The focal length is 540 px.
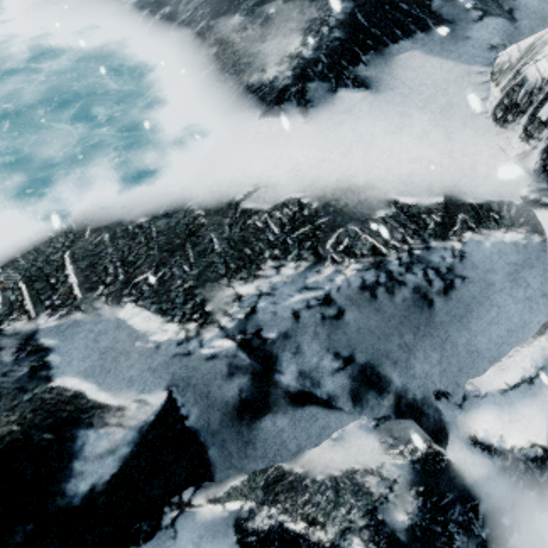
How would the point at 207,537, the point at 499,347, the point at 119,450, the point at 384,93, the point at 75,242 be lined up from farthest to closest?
the point at 384,93 > the point at 75,242 > the point at 499,347 > the point at 119,450 > the point at 207,537

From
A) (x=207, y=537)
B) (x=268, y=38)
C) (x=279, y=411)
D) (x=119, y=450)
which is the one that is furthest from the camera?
(x=268, y=38)

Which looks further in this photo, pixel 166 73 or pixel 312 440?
pixel 166 73

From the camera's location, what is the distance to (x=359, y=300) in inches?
144

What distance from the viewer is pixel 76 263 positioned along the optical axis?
4.04 meters

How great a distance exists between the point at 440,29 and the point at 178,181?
334 cm

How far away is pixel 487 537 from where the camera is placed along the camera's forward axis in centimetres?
297

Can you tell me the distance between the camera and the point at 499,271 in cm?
385

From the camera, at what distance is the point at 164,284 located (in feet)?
12.4

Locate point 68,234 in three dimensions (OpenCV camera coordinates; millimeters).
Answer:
(-1731, -361, 4600)

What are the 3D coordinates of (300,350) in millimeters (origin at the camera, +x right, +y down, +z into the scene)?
(165, 454, 3448)

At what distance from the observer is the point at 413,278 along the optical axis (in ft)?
12.4

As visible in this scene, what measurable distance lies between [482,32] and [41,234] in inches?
195

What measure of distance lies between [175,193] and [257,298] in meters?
1.75

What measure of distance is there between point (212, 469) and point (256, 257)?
143 cm

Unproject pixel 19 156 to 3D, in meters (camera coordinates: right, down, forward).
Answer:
(-2.76, -1.30, 5.81)

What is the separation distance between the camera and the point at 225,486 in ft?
9.93

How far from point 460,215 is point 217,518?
275 centimetres

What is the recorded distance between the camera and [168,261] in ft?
13.2

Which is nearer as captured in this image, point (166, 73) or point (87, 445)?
point (87, 445)

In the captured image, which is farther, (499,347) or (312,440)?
(499,347)

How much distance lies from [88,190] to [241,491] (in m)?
3.41

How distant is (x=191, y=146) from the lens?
5.47 metres
